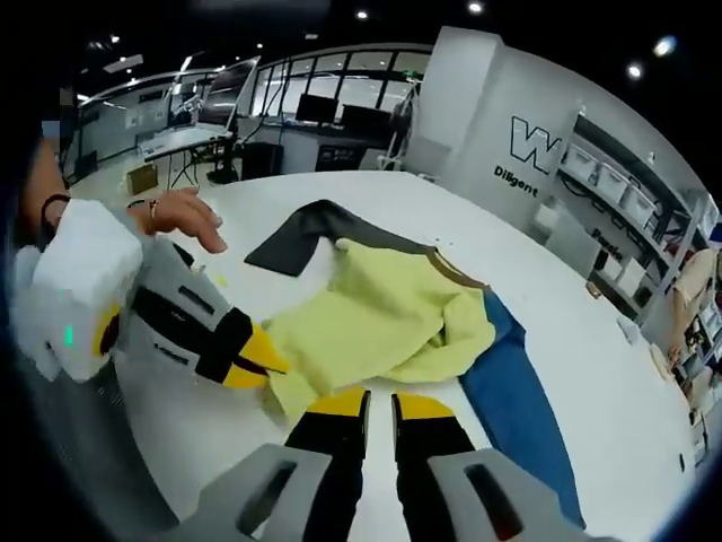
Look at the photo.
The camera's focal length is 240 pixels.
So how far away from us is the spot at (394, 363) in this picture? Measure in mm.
209 millimeters

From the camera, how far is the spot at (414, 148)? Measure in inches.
84.0 inches

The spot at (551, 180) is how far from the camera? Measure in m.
1.370 meters

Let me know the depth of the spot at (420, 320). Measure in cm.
24.9 centimeters

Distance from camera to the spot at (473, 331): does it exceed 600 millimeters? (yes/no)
No

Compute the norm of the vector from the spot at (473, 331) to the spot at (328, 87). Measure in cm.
479.5 centimeters

